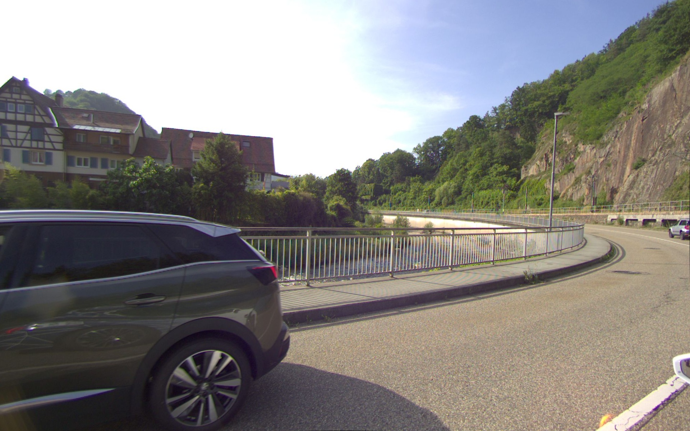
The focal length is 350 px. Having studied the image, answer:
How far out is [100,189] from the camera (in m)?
37.9

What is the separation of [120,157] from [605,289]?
49249 mm

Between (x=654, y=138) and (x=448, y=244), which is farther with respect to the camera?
(x=654, y=138)

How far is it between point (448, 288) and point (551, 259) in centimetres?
764

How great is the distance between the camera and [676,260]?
575 inches

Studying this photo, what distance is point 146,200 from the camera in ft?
145

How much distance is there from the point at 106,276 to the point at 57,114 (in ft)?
168

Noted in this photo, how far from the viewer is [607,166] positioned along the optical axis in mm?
70761

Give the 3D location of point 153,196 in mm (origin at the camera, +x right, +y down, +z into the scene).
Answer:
(-20016, -2181, 36535)

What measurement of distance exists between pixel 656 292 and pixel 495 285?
3.43 metres

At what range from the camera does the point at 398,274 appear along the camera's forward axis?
8999 millimetres

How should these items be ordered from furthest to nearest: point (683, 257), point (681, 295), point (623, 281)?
point (683, 257) > point (623, 281) > point (681, 295)

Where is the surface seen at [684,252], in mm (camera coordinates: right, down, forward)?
(16697, 1629, 17524)

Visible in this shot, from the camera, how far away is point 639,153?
63638 mm

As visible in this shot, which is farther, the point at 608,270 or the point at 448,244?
the point at 608,270

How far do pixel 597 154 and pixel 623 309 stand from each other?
8758 cm

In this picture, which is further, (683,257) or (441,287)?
(683,257)

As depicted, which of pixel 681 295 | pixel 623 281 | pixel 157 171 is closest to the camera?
pixel 681 295

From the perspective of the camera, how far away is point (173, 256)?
106 inches

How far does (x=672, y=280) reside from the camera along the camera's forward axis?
9.70 meters

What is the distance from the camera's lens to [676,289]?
8.50 m

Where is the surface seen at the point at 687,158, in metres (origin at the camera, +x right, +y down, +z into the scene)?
(48.25, -8.08, 50.26)

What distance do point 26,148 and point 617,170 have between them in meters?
91.3
